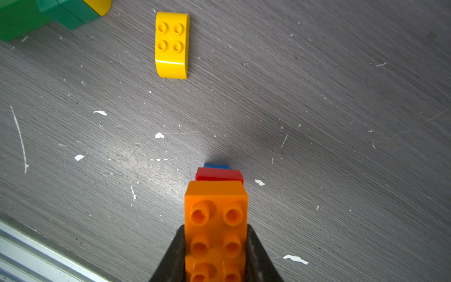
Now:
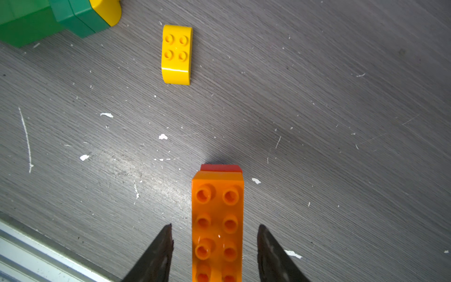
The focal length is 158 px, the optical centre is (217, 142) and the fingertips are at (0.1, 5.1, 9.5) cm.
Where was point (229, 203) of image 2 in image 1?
[231, 223]
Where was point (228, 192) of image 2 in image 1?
[230, 211]
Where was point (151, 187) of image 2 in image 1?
[148, 188]
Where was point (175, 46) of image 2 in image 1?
[169, 36]
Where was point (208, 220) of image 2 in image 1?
[206, 244]
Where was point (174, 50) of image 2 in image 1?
[168, 40]
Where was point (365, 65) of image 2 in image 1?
[386, 53]
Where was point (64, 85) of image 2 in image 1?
[55, 81]
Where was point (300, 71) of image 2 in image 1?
[310, 61]
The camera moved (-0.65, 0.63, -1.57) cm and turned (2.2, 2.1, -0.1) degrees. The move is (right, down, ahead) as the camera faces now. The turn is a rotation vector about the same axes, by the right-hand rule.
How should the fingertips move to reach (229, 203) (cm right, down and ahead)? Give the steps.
In image 1: (231, 223)
Lens distortion: small
Without the rotation = (231, 223) rotated by (-2.2, -2.1, 0.1) degrees = (225, 231)
Shift in y = 231 - 203 = 28 px
Pixels from centre = 231 - 142 = 89 px
Depth = (focal length * move down - pixels from centre * move ahead) / shift = (158 * 0.63 - 89 * (-1.57)) / 28 = (99.54 - (-139.73)) / 28 = 239.27 / 28 = 8.5 cm
Right of the camera ≈ 0.7 cm
Down from the camera ≈ 3.1 cm
From the fingertips = (right, down, depth) - fingertips = (0.7, 3.1, 8.5) - (0.1, 5.1, 9.5) = (0.6, -2.0, -1.0) cm
Between the fingers? no
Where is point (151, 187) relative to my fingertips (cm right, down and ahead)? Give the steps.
In image 1: (148, 188)
Lens distortion: small
Without the rotation = (148, 188) rotated by (-2.2, -2.1, 0.1) degrees = (140, 195)
Shift in x = 140 - 151 = -11 px
Pixels from centre = 140 - 217 = -77 px
Depth = (focal length * move right - pixels from centre * move ahead) / shift = (158 * (-0.65) - (-77) * (-1.57)) / (-11) = (-102.7 - 120.89) / (-11) = -223.59 / (-11) = 20.3 cm
Right of the camera ≈ -8.6 cm
Down from the camera ≈ 5.5 cm
From the fingertips = (right, down, depth) - fingertips = (-8.6, 5.5, 20.3) - (0.1, 5.1, 9.5) = (-8.7, 0.4, 10.8) cm
Between the fingers? no
